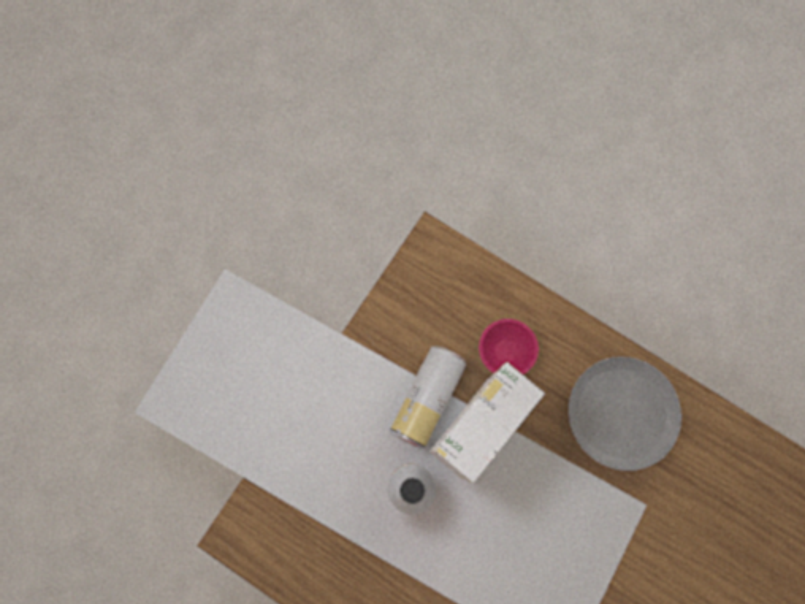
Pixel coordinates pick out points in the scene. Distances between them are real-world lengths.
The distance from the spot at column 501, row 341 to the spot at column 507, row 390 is 8.5 inches.
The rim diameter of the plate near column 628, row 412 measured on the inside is 6.0 inches.
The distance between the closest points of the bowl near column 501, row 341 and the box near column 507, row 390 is 0.3 inches.
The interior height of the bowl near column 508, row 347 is 1.1 inches.
